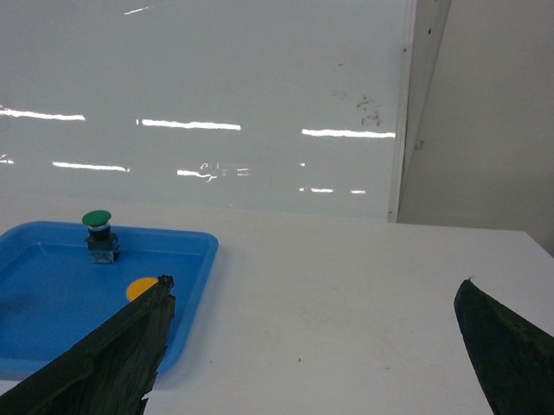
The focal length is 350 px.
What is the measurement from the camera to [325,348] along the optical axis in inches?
16.50

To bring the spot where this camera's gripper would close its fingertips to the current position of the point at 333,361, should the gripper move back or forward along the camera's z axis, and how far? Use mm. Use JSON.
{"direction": "forward", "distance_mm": 303}

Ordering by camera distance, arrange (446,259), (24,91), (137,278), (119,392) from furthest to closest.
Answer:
1. (24,91)
2. (446,259)
3. (137,278)
4. (119,392)

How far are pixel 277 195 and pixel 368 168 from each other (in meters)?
0.19

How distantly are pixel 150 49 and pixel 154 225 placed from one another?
0.34m

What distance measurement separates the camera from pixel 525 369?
2.96 inches

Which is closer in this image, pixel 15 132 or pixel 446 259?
pixel 446 259

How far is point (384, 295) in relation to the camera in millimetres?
505

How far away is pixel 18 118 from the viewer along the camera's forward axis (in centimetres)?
68.3

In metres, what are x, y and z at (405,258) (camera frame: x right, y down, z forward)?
(0.207, 0.072, 0.585)

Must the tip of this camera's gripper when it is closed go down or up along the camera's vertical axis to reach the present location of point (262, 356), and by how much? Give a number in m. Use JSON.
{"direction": "down", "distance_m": 0.142}

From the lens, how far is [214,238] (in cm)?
54.1

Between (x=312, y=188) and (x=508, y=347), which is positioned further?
(x=312, y=188)

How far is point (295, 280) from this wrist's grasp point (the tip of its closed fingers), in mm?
426

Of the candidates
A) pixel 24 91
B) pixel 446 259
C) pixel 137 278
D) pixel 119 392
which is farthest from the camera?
pixel 24 91

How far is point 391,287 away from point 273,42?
0.49m

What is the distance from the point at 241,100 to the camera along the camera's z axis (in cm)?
67.2

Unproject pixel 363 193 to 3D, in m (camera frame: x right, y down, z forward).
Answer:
(0.161, -0.045, 0.695)

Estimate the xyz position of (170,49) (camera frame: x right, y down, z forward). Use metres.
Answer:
(-0.214, -0.317, 0.658)

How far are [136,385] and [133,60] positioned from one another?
718 millimetres

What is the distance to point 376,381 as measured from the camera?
1.266 feet

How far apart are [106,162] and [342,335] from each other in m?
0.56

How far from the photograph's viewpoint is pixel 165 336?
0.10 m

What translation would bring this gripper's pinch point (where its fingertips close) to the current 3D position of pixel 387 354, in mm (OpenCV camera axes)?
(117, 145, 317)

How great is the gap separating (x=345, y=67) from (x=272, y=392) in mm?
572

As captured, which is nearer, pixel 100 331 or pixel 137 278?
pixel 100 331

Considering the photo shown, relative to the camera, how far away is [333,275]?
1.760ft
